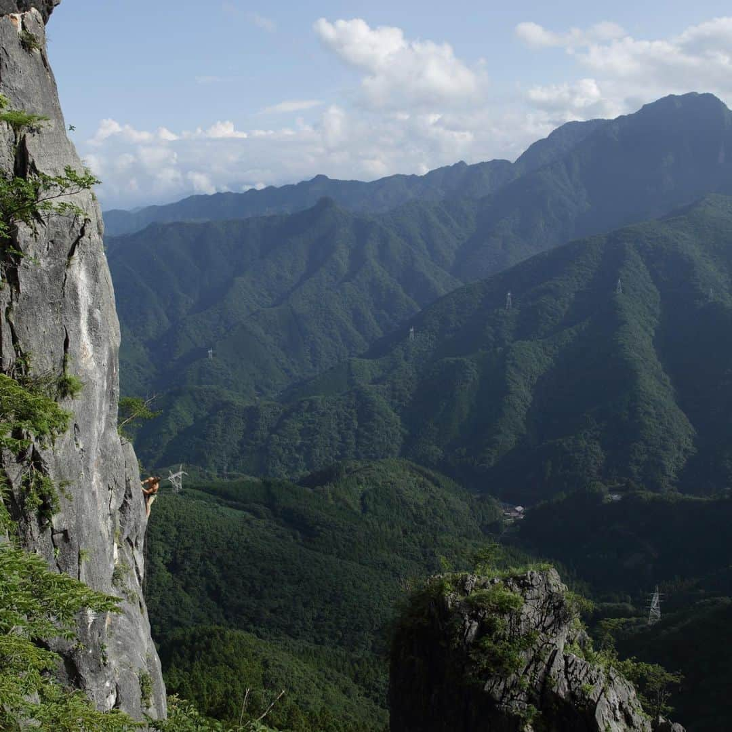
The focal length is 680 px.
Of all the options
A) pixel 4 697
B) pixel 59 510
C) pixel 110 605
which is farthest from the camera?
pixel 59 510

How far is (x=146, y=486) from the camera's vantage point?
32.5m

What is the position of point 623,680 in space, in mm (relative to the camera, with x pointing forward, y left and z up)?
(28641, -10786, -13167)

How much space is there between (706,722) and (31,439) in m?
62.2

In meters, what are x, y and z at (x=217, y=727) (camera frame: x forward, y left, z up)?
(20.39, 4.43, -10.77)

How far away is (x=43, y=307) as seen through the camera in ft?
65.2

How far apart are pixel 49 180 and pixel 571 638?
2643 cm

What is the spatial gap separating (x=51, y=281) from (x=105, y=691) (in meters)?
12.6

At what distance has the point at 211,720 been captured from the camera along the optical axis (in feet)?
72.7

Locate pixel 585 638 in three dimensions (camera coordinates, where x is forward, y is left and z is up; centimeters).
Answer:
(3083, -987, -1228)

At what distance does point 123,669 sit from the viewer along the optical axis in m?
22.8

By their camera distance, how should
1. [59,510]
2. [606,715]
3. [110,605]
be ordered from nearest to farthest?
[110,605] → [59,510] → [606,715]

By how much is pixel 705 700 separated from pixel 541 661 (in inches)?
1931

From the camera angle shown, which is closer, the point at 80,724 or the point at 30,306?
the point at 80,724

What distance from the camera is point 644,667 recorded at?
3966cm

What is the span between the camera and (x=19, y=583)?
15531 millimetres

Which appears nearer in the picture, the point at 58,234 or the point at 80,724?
the point at 80,724

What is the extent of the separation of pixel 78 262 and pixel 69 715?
12.6 meters

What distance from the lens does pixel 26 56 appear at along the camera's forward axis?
72.5 feet

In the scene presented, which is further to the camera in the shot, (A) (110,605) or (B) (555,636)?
(B) (555,636)

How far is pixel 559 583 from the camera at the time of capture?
2939cm

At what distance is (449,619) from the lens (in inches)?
1088

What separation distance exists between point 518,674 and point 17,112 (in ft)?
84.5
